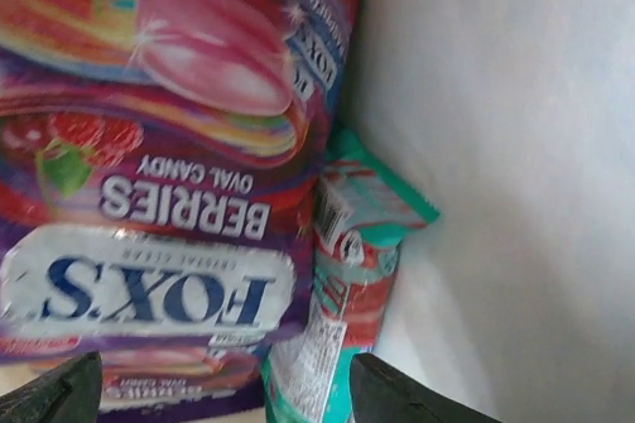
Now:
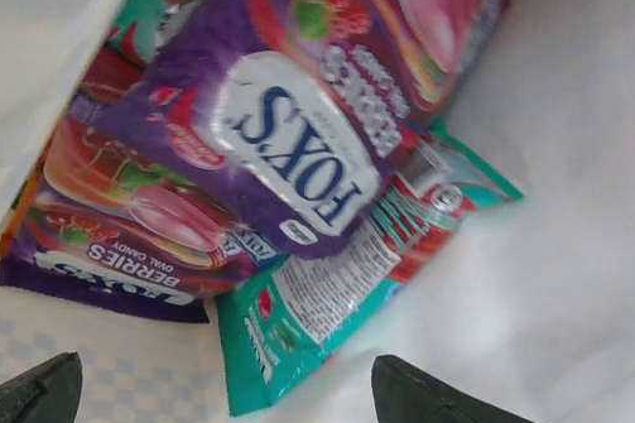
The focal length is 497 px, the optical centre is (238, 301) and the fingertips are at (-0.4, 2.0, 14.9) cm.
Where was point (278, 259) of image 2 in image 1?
[267, 345]
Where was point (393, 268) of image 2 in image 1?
[344, 336]
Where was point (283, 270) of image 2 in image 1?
[272, 355]
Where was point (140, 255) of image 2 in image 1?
[150, 381]
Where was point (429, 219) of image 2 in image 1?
[346, 276]
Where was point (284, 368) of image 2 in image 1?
out of view
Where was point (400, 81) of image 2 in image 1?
[217, 160]
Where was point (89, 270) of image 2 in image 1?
[124, 406]
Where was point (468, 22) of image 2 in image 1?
[281, 46]
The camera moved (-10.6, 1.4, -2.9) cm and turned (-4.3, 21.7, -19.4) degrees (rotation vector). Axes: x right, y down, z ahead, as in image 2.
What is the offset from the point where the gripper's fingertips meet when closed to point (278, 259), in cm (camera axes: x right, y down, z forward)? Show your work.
In image 1: (267, 345)
Lens distortion: small
Corrected for the turn = (267, 345) rotated by (4.3, -21.7, 19.4) degrees = (66, 284)
Disparity in x = 66 − 278 = -212 px
Pixels from centre = 66 − 238 = -172 px
Depth = (focal length × move right − pixels from centre × move ahead) ÷ disparity = (497 × (-10.6) − (-172) × (-2.9)) ÷ (-212) = (-5268.2 − 498.8) ÷ (-212) = -5767 ÷ (-212) = 27.2 cm
Right of the camera = (x − centre x) × depth ÷ focal length = (278 − 238) × 27.2 ÷ 497 = 2.2 cm
Down from the camera = (y − centre y) × depth ÷ focal length = (259 − 301) × 27.2 ÷ 497 = -2.3 cm
From the fingertips = (right, down, depth) − fingertips = (2.2, -2.3, 27.2) − (-0.4, 2.0, 14.9) = (2.6, -4.3, 12.3) cm
Between the fingers? no
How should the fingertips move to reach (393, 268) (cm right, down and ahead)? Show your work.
In image 1: (344, 336)
Lens distortion: small
Corrected for the turn = (344, 336) rotated by (4.3, -21.7, 19.4) degrees = (146, 300)
Disparity in x = 146 − 393 = -247 px
Pixels from centre = 146 − 238 = -92 px
Depth = (focal length × move right − pixels from centre × move ahead) ÷ disparity = (497 × (-10.6) − (-92) × (-2.9)) ÷ (-247) = (-5268.2 − 266.8) ÷ (-247) = -5535 ÷ (-247) = 22.4 cm
Right of the camera = (x − centre x) × depth ÷ focal length = (393 − 238) × 22.4 ÷ 497 = 7.0 cm
Down from the camera = (y − centre y) × depth ÷ focal length = (268 − 301) × 22.4 ÷ 497 = -1.5 cm
From the fingertips = (right, down, depth) − fingertips = (7.0, -1.5, 22.4) − (-0.4, 2.0, 14.9) = (7.4, -3.5, 7.5) cm
Between the fingers? no
